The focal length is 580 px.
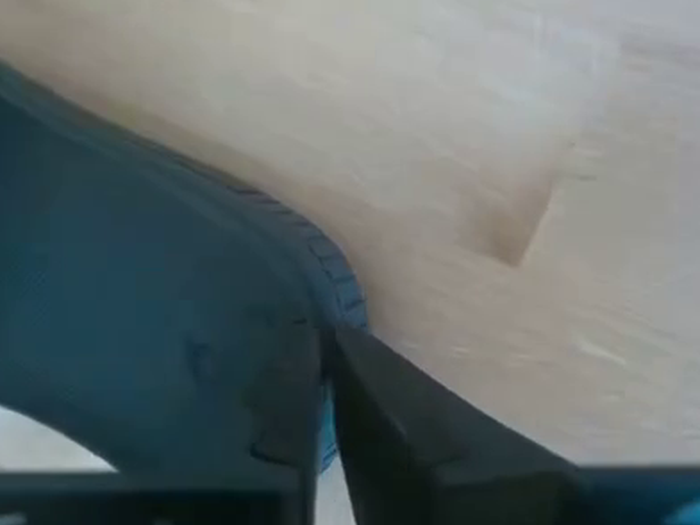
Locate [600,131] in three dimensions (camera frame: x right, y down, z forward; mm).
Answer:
(44, -23, 106)

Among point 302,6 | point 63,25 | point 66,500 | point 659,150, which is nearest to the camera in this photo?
point 66,500

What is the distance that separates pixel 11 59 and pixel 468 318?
154 mm

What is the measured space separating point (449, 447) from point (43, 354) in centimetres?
14.7

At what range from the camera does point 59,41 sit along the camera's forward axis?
154 mm

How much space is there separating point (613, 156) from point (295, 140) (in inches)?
2.49

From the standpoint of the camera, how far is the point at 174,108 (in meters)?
0.141

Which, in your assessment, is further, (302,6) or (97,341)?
(97,341)

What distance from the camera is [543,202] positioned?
0.365 feet

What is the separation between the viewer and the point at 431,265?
0.121m

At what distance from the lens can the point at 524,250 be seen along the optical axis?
0.114 m

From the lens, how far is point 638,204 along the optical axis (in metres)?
0.105

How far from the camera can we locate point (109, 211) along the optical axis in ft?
0.484

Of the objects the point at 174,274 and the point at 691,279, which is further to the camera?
the point at 174,274

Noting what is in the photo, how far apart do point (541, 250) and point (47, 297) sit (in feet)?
0.448

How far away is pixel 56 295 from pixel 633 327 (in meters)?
0.146

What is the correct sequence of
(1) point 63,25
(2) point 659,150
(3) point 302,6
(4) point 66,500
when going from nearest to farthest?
(4) point 66,500 → (2) point 659,150 → (3) point 302,6 → (1) point 63,25

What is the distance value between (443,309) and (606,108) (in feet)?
0.155

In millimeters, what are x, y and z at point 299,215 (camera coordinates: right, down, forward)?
(-12, -11, 131)

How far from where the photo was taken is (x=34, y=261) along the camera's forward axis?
0.533 ft

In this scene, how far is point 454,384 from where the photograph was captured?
122 millimetres

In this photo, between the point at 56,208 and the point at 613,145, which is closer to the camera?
the point at 613,145

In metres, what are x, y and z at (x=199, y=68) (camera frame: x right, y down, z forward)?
(-0.037, -0.048, 0.137)
